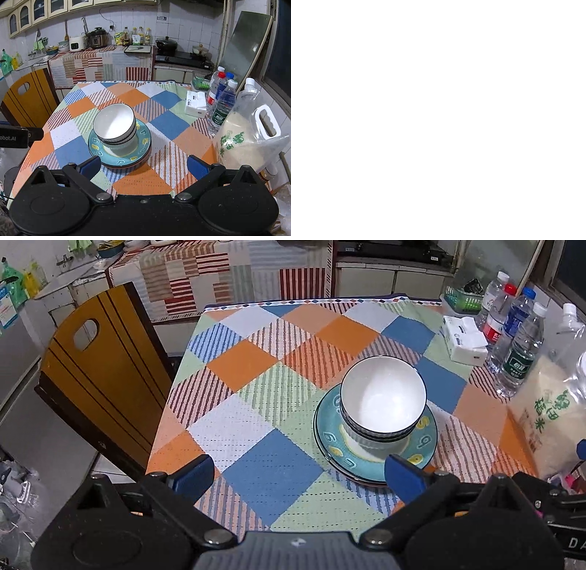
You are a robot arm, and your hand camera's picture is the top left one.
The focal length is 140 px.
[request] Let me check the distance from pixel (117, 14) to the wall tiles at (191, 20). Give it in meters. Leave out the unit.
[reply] 0.98
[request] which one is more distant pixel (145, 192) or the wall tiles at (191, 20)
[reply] wall tiles at (191, 20)
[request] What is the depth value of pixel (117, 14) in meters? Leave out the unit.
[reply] 1.42
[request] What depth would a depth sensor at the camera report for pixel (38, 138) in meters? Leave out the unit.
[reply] 0.15
